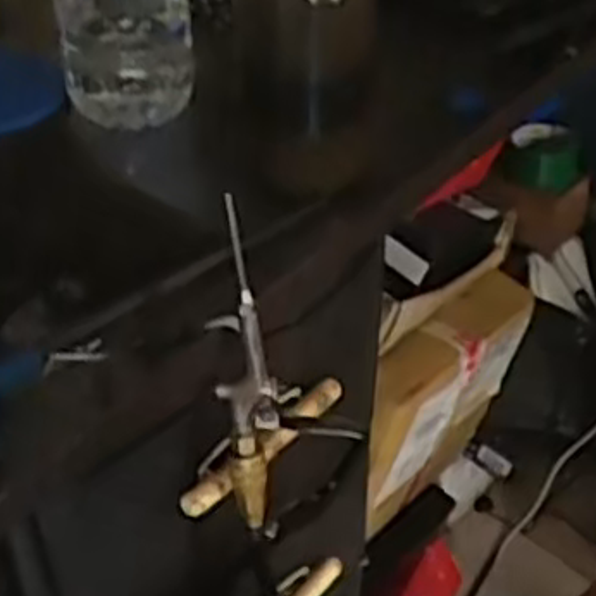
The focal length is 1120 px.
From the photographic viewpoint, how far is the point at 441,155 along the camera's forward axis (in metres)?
0.78

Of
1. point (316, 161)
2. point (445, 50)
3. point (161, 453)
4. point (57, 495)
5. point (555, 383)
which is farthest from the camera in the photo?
point (555, 383)

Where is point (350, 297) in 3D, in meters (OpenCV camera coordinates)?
(0.035, 0.000, 0.733)

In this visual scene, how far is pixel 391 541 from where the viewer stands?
134.7 centimetres

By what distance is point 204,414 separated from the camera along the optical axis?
0.67m

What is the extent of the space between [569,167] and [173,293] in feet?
2.83

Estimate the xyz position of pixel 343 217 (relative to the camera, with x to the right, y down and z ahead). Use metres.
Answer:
(0.030, -0.051, 0.723)

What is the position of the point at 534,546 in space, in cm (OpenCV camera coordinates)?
(32.1, 33.8, 148.1)

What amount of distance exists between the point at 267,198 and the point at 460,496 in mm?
884

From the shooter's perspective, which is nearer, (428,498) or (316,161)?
(316,161)

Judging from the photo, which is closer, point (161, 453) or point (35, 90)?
point (161, 453)

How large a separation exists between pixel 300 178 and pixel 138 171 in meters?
0.11

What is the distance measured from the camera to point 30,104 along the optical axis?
806mm

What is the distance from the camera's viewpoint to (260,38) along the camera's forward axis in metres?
0.69

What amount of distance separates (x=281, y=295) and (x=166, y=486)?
0.14 metres

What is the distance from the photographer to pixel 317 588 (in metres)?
0.88

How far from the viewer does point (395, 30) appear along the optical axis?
0.85m

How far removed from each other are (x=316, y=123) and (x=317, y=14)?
8.6 centimetres

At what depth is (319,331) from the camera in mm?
725

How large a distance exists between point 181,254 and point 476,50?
1.009ft

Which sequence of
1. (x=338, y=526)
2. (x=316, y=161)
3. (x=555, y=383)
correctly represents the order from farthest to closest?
(x=555, y=383), (x=338, y=526), (x=316, y=161)

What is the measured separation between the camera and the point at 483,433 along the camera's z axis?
4.516 ft

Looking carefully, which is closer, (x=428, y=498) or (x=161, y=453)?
(x=161, y=453)
